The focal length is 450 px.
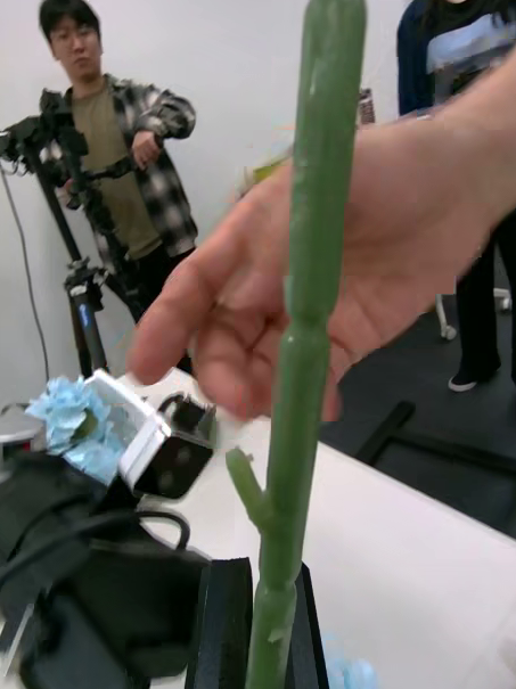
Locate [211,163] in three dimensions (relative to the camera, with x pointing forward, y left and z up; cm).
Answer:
(239.2, 25.0, 96.8)

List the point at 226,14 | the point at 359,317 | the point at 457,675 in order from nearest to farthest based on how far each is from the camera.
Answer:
the point at 359,317, the point at 457,675, the point at 226,14

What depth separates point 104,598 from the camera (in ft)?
0.664

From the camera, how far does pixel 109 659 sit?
6.31 inches

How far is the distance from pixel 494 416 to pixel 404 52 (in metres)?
1.242

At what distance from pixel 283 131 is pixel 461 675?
2.701m

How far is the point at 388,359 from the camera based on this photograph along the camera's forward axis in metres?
2.148

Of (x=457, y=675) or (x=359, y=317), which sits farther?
(x=457, y=675)

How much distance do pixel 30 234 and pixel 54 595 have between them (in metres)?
2.092

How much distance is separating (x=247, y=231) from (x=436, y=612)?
1.397ft

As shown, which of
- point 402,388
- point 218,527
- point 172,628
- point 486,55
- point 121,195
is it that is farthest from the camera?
point 402,388

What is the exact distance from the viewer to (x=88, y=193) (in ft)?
3.633

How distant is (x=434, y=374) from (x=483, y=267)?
524mm

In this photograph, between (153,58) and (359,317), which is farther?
(153,58)

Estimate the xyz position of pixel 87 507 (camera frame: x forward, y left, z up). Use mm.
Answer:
(263, 102, -97)

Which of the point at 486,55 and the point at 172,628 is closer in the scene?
the point at 172,628

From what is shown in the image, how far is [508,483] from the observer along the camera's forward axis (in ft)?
4.478

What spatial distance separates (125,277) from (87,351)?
28.9cm

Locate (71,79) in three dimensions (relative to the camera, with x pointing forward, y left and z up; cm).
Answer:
(154.0, 65.0, 92.6)

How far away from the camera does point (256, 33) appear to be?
93.27 inches

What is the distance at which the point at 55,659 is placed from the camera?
0.175 m

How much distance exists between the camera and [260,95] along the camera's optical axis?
2471 mm

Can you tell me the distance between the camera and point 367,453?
1.615 metres
